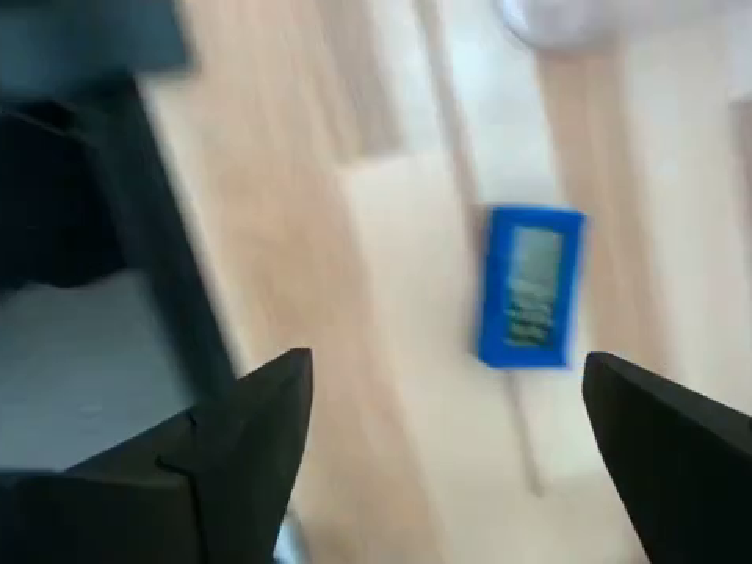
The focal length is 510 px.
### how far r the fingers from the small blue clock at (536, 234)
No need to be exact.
0.10 meters

